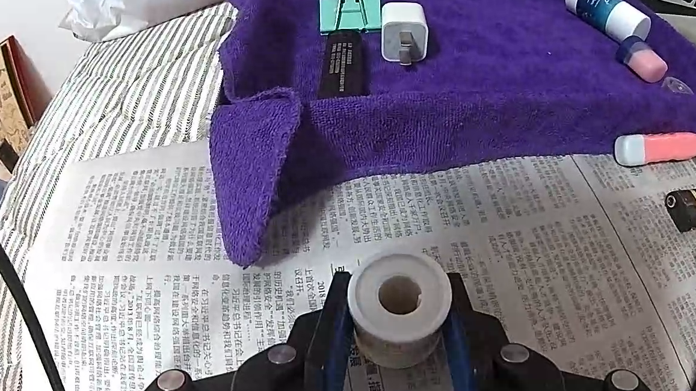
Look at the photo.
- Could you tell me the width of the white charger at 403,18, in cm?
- 2.6 centimeters
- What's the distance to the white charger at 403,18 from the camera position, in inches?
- 7.5 inches
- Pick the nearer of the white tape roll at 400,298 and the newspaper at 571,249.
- the white tape roll
